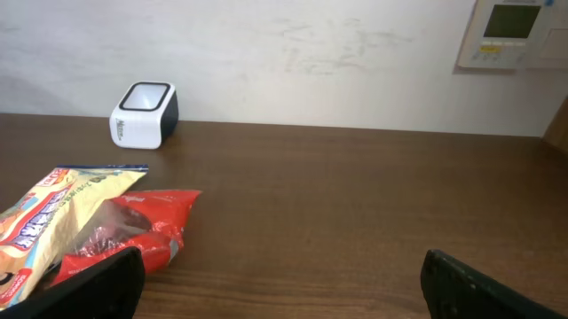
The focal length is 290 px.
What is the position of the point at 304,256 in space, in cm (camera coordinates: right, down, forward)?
(2.6, 10.7, 31.4)

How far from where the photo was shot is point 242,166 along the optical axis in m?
0.474

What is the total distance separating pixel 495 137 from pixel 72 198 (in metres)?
0.769

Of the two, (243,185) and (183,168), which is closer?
(243,185)

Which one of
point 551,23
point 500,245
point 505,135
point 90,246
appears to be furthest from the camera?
point 505,135

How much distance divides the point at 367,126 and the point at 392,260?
0.381 m

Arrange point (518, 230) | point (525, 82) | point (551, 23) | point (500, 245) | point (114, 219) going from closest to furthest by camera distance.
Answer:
1. point (114, 219)
2. point (500, 245)
3. point (518, 230)
4. point (551, 23)
5. point (525, 82)

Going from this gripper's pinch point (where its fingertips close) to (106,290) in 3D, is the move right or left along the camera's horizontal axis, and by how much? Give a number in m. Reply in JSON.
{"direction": "left", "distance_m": 0.046}

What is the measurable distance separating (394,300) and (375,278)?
0.088 feet

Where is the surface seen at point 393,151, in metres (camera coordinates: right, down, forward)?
(0.213, -0.014, 0.545)

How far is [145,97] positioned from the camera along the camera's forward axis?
528 millimetres

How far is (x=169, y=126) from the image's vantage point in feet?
1.763

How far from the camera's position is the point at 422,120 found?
63.2 centimetres

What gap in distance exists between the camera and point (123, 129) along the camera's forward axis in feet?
1.626

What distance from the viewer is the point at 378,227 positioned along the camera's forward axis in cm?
35.9

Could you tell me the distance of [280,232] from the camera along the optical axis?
0.344 m

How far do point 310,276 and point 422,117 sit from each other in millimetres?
486

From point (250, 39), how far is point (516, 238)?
0.521 metres

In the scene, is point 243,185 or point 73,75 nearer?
point 243,185

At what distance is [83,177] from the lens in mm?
358

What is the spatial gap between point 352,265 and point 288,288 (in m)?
0.075

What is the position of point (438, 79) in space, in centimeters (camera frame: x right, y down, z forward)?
(32.4, -16.3, 58.9)

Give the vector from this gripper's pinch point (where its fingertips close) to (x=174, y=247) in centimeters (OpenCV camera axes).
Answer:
(-9.6, 4.6, 16.4)

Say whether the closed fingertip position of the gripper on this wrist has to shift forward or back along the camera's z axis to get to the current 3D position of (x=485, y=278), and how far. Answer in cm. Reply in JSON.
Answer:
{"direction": "back", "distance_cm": 2.4}

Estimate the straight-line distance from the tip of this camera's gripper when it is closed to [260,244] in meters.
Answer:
0.242

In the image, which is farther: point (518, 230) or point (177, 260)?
point (518, 230)

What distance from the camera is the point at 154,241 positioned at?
9.71 inches
